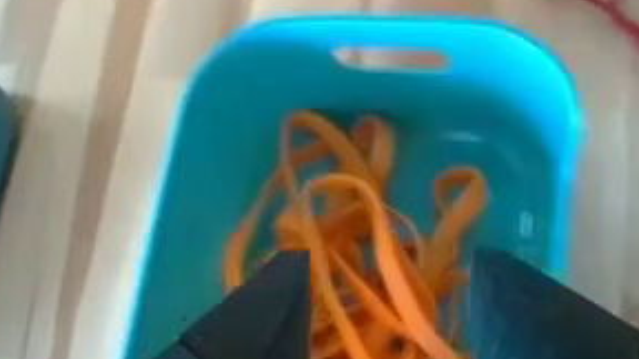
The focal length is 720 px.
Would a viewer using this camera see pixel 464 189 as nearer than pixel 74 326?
Yes

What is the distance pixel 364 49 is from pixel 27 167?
0.150 metres

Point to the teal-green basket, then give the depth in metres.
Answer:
(540, 111), 0.187 metres

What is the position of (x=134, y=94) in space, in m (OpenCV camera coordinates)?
(-0.070, -0.033, 0.275)

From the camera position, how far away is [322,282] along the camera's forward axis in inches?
7.84

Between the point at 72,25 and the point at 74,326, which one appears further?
the point at 72,25

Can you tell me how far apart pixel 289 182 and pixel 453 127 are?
0.053 m

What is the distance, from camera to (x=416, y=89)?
0.687 ft

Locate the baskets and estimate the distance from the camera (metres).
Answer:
(262,87), 0.210 metres

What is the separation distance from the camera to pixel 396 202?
8.86 inches

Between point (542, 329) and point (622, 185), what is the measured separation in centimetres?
14.9

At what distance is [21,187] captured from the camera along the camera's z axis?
279mm

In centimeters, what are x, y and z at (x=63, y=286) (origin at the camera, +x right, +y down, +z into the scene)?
(-9.2, 3.9, 26.1)

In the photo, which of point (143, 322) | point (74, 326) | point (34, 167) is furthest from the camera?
point (34, 167)

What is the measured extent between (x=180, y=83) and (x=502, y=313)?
0.664ft

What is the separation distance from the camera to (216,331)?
77mm

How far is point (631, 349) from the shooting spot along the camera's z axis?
0.236 feet

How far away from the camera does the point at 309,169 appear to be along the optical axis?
23.0 cm

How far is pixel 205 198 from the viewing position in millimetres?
204
